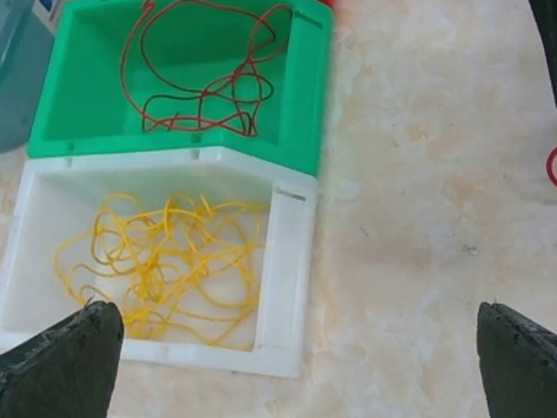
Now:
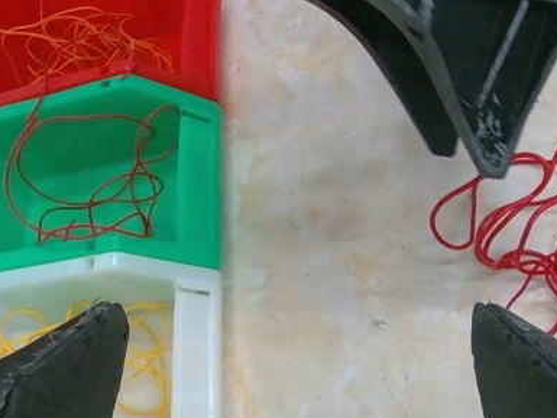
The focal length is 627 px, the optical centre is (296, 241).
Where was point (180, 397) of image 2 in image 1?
[268, 294]
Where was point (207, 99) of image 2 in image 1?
[321, 2]
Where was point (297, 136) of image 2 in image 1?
[407, 51]
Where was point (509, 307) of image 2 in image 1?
out of view
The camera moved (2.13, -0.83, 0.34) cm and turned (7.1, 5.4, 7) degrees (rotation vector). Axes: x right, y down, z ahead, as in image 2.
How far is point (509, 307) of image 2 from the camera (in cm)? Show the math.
Same point in image 1: out of view, so can't triangulate
Estimated depth ≈ 34.8 cm
